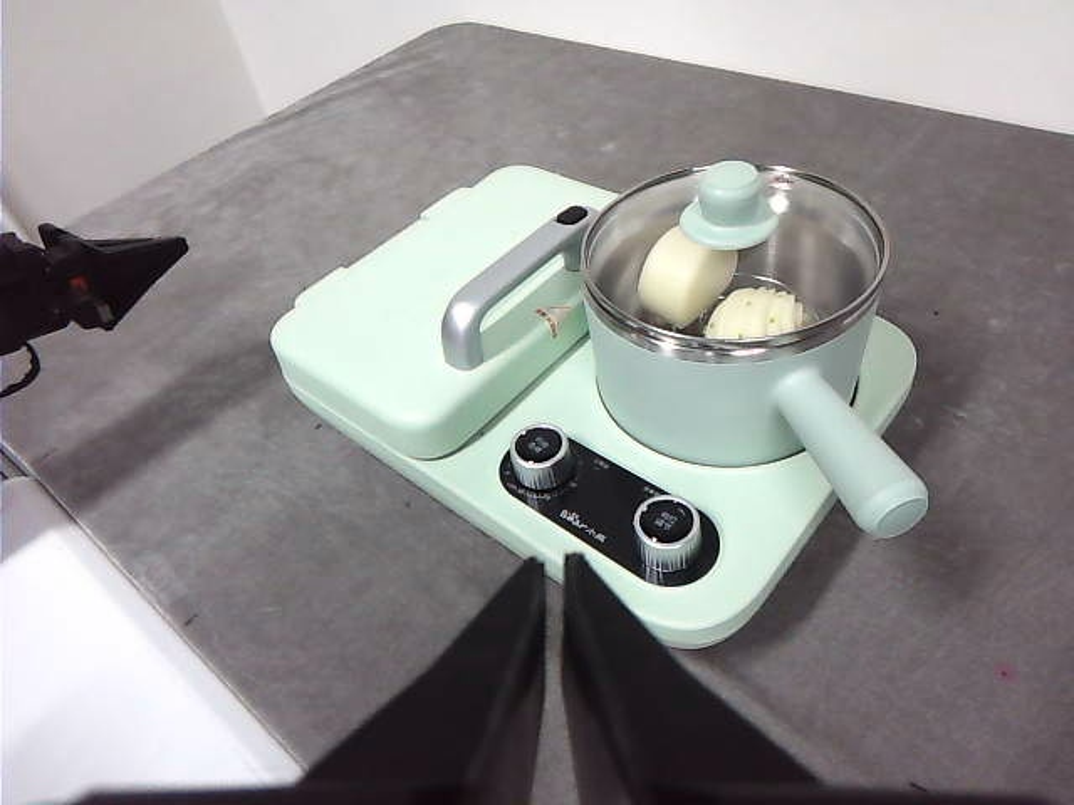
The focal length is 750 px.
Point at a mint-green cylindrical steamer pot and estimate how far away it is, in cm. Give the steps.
Position in the image: (707, 401)
Opposite edges: (598, 381), (865, 341)
Size in the image = √((865 - 598)² + (381 - 341)²) = 270 px
Actual size ≈ 14.1 cm
Depth = focal length × actual size / size in the image = 750 × 14.1 / 270 = 39.2 cm
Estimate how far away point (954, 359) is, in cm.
51.5
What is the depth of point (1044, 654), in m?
0.37
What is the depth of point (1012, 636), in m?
0.38
